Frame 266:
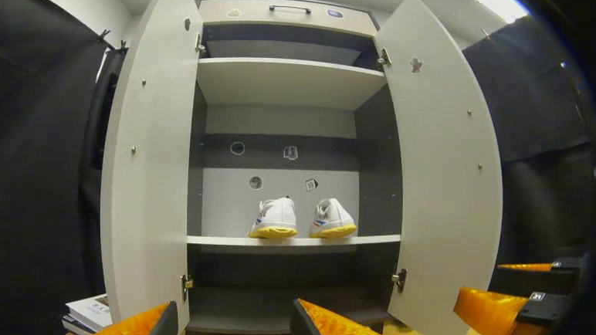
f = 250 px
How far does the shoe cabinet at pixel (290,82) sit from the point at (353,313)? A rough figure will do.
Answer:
Somewhere around 63 cm.
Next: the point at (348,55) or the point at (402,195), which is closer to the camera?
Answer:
Closer: the point at (402,195)
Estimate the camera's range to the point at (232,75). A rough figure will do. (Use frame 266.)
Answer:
The depth is 57 cm.
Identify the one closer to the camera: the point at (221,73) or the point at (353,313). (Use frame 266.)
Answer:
The point at (353,313) is closest.
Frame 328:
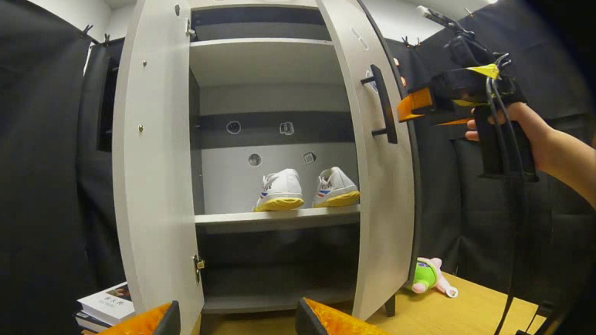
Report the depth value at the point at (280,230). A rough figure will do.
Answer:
About 63 cm.
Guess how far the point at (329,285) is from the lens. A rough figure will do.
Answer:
It's about 46 cm away.
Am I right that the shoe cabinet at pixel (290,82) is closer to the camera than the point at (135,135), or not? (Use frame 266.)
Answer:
no
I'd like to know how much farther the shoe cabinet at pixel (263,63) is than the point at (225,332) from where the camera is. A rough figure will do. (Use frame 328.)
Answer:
It's 21 cm farther away.
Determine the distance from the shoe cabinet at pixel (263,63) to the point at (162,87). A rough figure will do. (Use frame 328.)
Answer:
39 cm
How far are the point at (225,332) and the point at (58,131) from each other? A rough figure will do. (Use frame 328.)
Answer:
My estimate is 94 cm.
